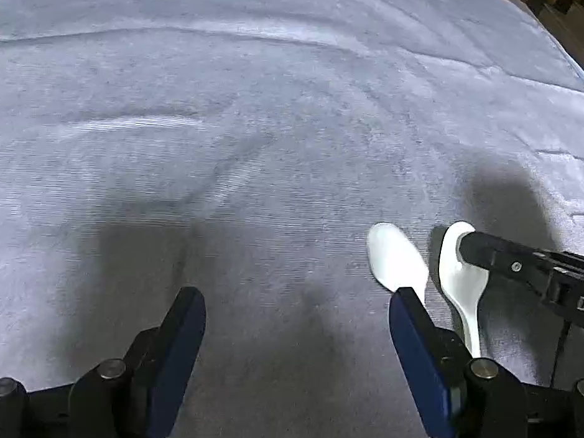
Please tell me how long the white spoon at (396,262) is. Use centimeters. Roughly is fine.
I'd guess 5 cm.
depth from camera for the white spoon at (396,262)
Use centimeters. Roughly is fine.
Approximately 20 cm.
